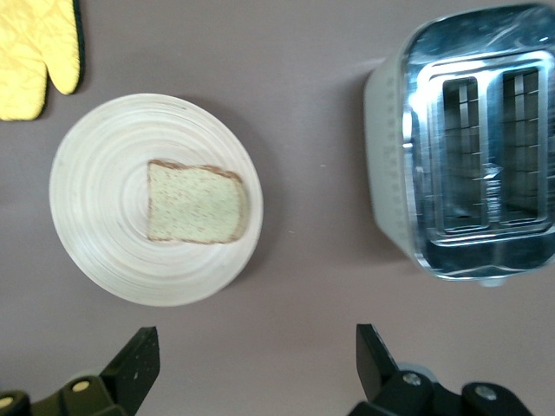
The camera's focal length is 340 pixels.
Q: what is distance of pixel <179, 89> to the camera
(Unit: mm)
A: I'd say 482 millimeters.
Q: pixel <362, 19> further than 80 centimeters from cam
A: No
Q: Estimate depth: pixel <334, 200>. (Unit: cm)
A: Approximately 49.8 centimeters.
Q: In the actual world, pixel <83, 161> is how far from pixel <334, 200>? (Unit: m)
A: approx 0.367 meters
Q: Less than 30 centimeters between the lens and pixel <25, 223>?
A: No
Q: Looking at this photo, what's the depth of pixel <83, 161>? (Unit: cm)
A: Maybe 47.8 centimeters.
